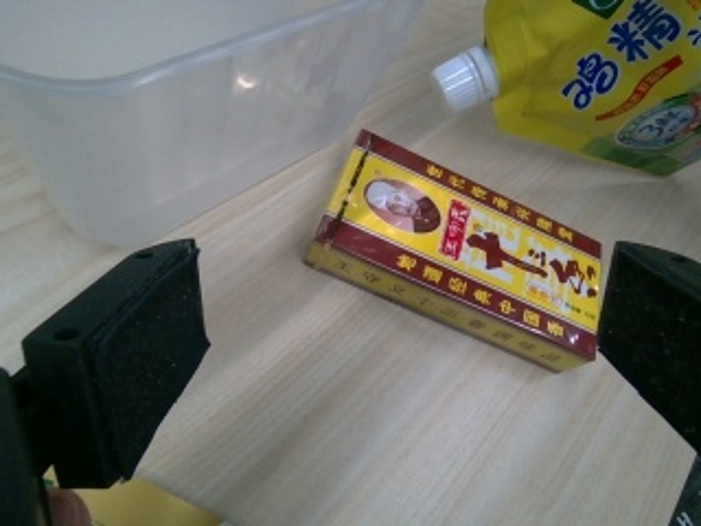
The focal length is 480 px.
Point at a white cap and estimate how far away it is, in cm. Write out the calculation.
Location: (463, 75)
Edges: (442, 93), (491, 68)
Size in the image = √((491 - 442)² + (93 - 68)²) = 55 px
Physical size ≈ 2.1 cm
Depth = focal length · physical size / size in the image = 480 · 2.1 / 55 = 18.3 cm
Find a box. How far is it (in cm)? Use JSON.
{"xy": [423, 237], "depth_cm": 18.6}
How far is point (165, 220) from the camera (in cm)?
16.7
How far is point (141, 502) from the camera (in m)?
0.14
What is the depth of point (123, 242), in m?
0.17
